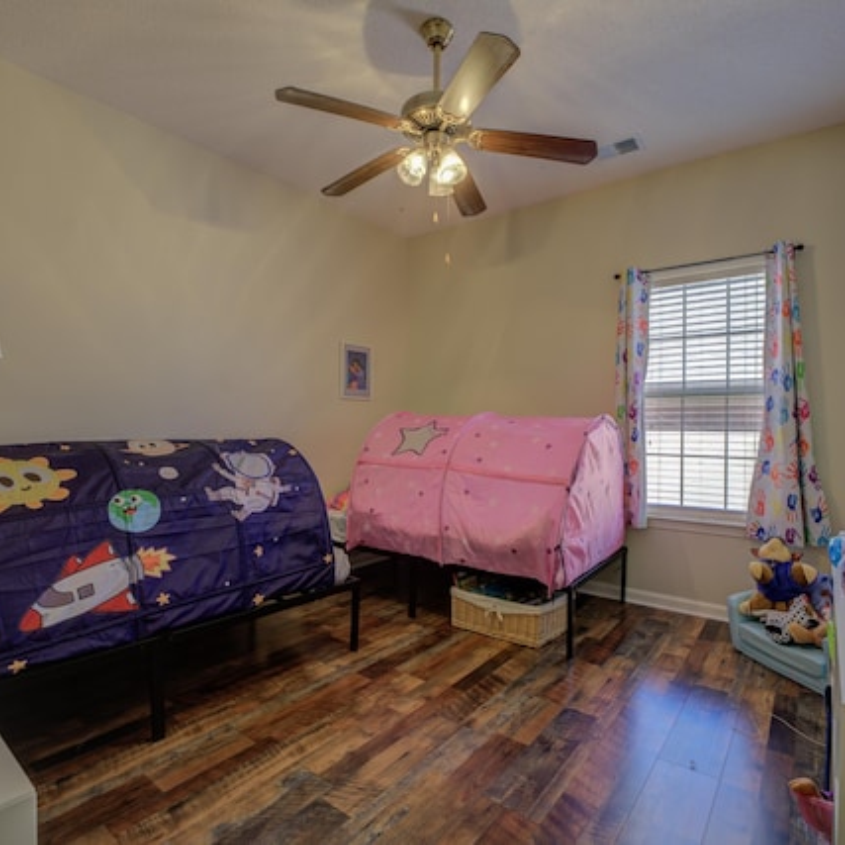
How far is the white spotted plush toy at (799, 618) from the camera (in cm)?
252.9
